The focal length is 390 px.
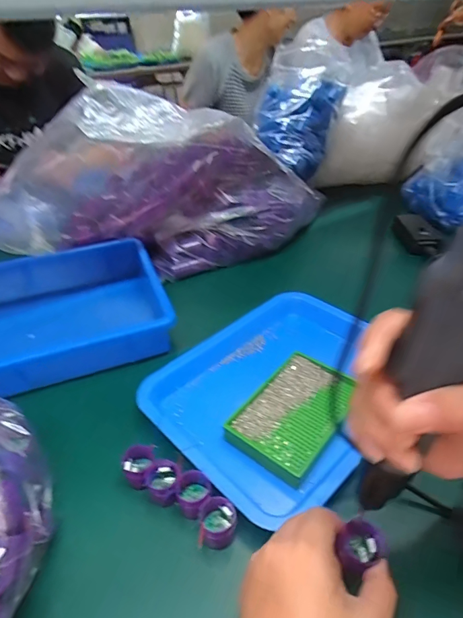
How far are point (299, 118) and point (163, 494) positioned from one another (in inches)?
29.55

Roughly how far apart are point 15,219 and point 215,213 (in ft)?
1.260

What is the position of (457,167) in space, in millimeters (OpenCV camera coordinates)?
(428, -266, 745)

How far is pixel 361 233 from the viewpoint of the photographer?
0.782 m

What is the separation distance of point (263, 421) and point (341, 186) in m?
0.790

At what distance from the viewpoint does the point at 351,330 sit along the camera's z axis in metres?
0.515

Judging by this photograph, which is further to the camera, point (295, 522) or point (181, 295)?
point (181, 295)

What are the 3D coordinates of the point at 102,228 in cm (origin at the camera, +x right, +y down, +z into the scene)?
(-22.4, -14.0, 68.6)

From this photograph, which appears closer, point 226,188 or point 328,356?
point 328,356

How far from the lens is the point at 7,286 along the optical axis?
0.617 meters

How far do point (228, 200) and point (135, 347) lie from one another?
28.7cm

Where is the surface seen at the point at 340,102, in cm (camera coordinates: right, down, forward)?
(23.1, -43.8, 83.8)

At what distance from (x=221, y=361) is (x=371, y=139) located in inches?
26.43

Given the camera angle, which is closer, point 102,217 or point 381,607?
point 381,607

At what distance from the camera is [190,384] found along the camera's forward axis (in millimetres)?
464

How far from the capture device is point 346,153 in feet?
3.040

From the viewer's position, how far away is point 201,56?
1.253 metres

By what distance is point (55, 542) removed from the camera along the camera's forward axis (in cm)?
33.6

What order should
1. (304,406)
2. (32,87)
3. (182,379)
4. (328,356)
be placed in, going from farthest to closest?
(32,87), (328,356), (182,379), (304,406)

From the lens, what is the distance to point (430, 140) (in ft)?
2.595

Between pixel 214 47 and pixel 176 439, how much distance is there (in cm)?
121.7

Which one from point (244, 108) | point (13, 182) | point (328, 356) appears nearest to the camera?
point (328, 356)

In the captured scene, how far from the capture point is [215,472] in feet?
1.165
